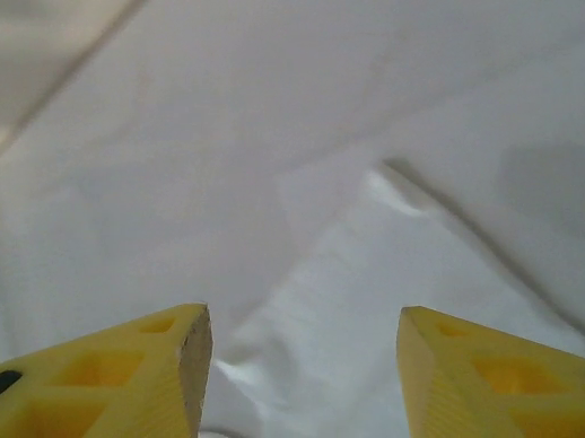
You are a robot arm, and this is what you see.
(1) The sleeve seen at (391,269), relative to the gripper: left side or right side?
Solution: right
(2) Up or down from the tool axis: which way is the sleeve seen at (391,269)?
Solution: down
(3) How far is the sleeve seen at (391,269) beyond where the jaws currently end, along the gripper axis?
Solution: roughly 3.8 inches
